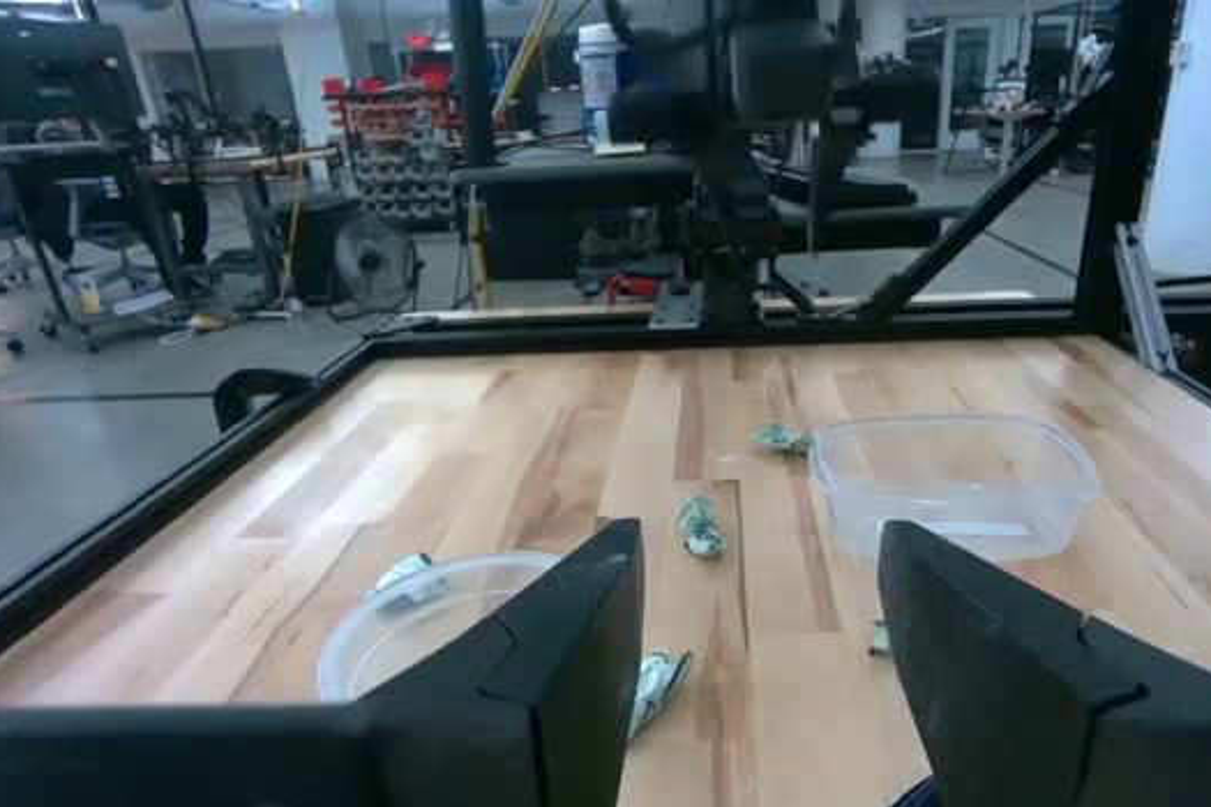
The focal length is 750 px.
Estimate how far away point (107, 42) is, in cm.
305.8
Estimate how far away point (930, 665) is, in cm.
8.8
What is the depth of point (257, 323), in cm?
321.9
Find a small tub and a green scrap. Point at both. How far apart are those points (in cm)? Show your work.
Small tub: at (990, 476), depth ≈ 46.6 cm
Green scrap: at (697, 515), depth ≈ 42.5 cm
Offset across the image ≈ 18.4 cm
Depth offset = 46.6 − 42.5 = 4.1 cm
Straight-line distance = √(offset across the image² + depth offset²) = √(18.4² + 4.1²) = 18.9 cm
